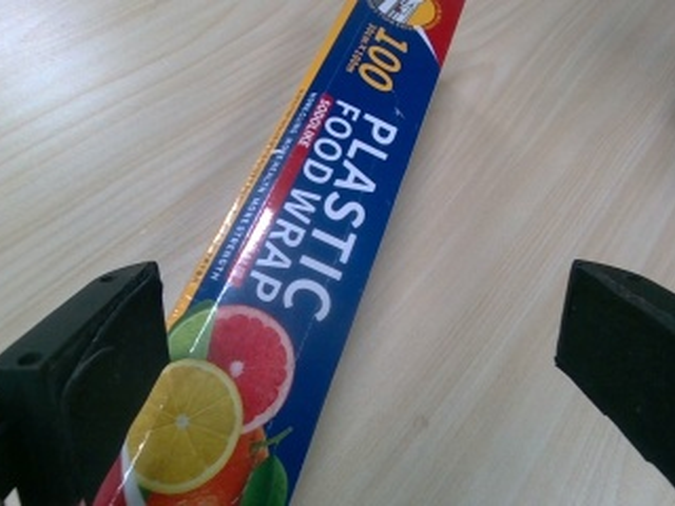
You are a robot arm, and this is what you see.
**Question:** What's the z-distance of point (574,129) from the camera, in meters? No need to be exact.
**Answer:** That's 0.27 meters.

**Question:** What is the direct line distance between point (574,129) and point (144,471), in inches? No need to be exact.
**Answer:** Roughly 11 inches in a straight line.

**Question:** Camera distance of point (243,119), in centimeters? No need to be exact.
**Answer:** Its depth is about 23 centimeters.

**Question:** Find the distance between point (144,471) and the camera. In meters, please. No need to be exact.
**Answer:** The depth is 0.10 meters.

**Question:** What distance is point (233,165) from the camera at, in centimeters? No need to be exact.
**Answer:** 22 centimeters from the camera.

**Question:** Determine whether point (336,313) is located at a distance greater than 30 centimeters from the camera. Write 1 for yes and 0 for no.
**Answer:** 0

